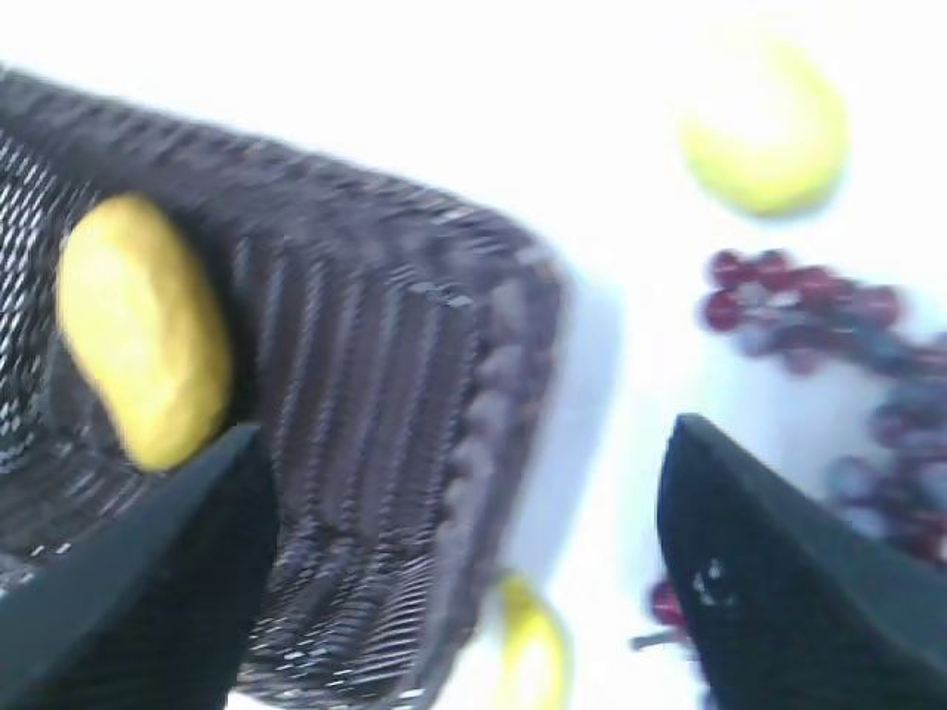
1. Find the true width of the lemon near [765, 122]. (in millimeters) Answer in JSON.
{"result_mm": 72}
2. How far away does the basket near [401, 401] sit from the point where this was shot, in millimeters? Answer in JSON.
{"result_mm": 343}
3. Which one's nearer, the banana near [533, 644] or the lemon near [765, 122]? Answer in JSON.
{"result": "lemon"}
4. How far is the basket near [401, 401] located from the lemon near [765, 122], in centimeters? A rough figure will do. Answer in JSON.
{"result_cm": 20}
